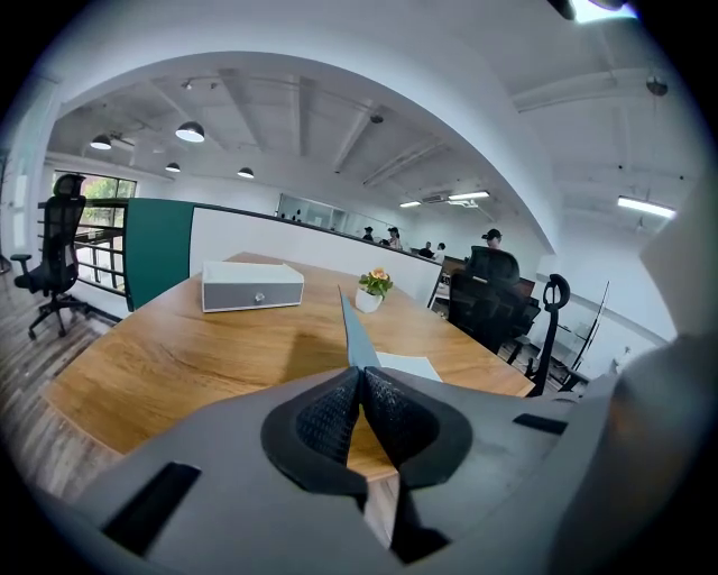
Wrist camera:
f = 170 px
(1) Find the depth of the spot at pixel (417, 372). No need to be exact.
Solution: 31 cm.
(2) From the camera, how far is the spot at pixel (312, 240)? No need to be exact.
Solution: 100 cm.
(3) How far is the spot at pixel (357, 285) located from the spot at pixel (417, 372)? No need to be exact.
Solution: 60 cm.
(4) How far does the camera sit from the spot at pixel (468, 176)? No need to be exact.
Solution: 333 cm.
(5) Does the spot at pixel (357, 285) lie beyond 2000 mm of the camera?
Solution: No.
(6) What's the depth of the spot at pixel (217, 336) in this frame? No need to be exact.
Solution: 25 cm.
